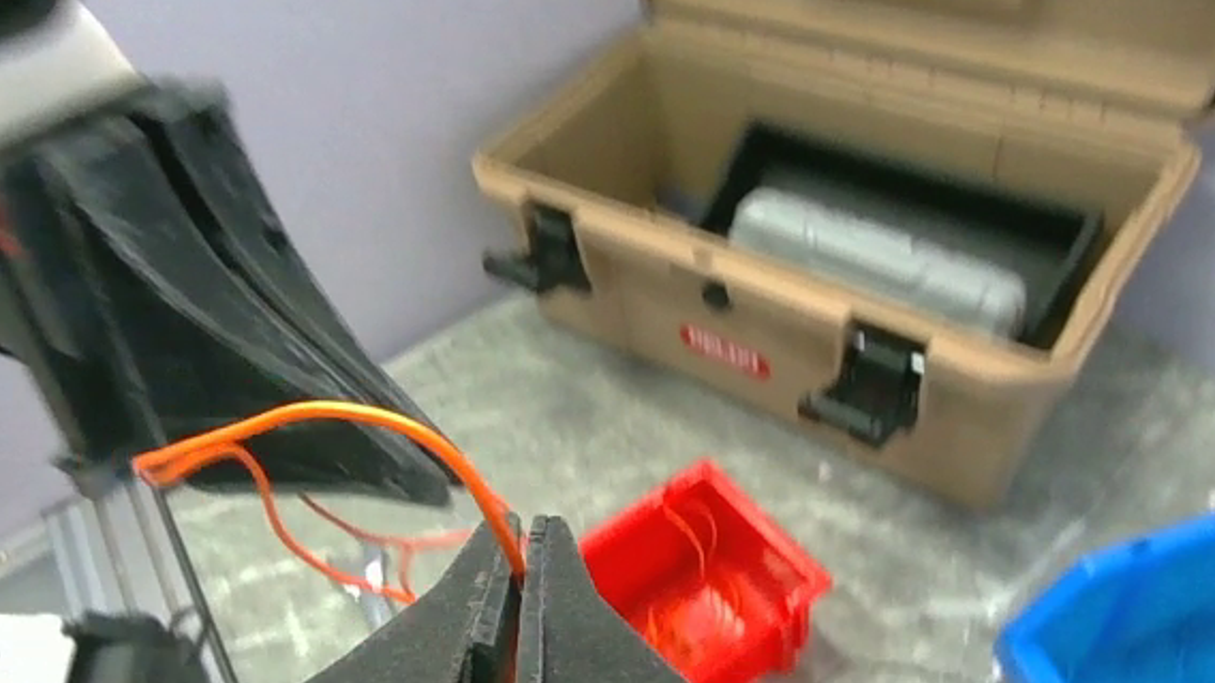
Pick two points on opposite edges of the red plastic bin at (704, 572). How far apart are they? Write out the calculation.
Actual size ≈ 13.7 cm
Opposite edges: (634, 504), (793, 663)
Apparent size = √((793 − 634)² + (663 − 504)²) = 225 px
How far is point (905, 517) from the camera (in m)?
0.645
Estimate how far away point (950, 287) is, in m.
0.585
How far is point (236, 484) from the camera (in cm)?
26.5
